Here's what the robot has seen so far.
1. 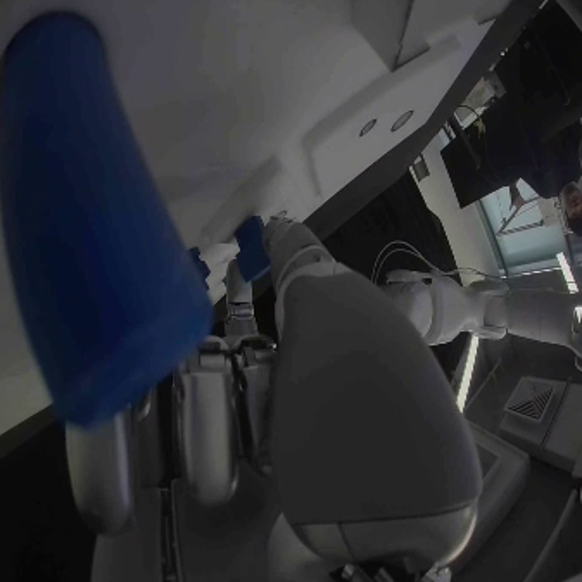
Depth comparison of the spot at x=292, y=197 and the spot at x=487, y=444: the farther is the spot at x=487, y=444.
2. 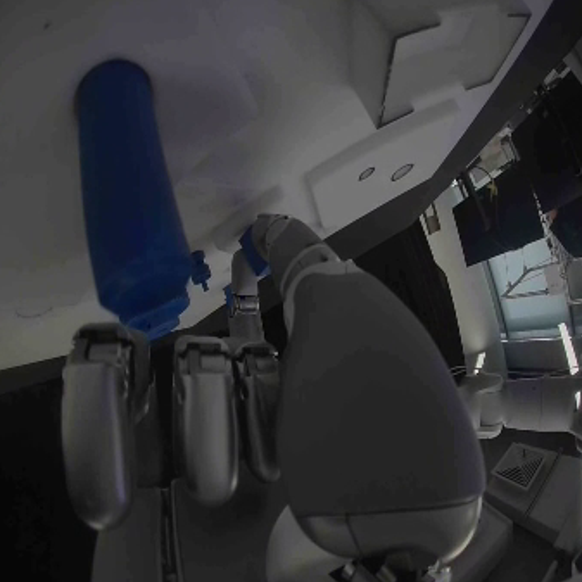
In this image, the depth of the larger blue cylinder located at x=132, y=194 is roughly 3 cm.
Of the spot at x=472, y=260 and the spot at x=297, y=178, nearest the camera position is the spot at x=297, y=178.
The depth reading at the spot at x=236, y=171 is 10 cm.
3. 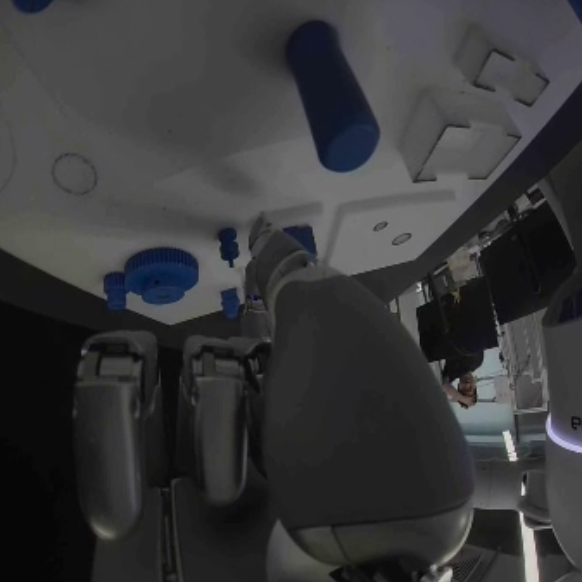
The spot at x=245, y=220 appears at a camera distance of 16 cm.
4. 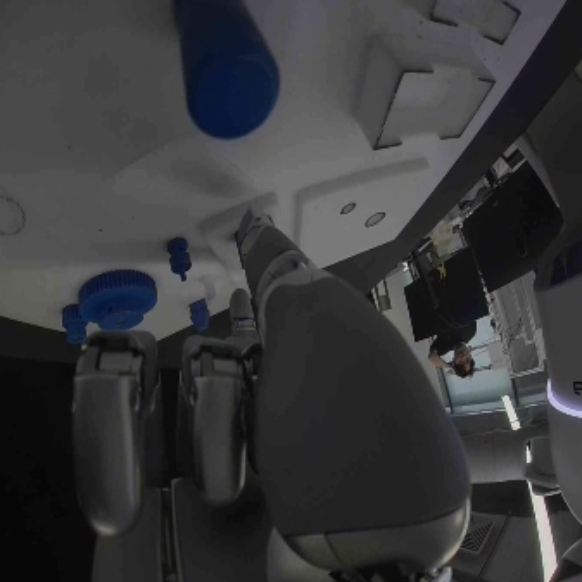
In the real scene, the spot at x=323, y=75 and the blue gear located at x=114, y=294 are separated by 16 cm, point to point.
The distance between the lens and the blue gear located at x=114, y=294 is 13 cm.
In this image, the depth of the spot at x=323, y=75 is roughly 9 cm.
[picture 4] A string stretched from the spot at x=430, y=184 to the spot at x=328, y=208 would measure 13 cm.
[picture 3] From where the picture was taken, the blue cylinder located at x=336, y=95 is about 5 cm away.
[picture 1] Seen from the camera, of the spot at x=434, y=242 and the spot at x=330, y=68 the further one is the spot at x=434, y=242.
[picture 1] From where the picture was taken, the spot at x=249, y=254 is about 14 cm away.
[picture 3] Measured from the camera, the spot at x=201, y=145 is 8 cm away.
